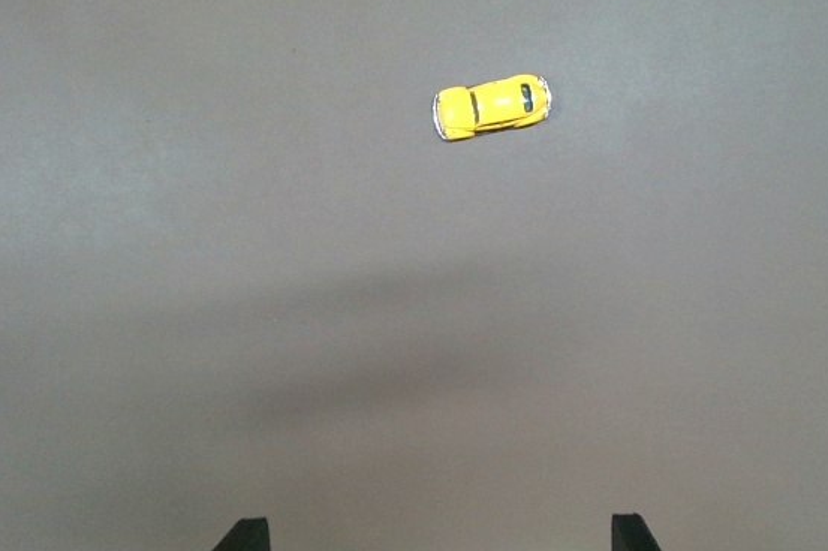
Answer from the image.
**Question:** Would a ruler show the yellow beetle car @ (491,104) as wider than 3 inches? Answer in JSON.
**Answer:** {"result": false}

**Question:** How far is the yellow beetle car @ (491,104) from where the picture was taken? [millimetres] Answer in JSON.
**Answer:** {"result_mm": 525}

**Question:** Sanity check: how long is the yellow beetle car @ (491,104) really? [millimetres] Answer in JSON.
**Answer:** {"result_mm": 112}

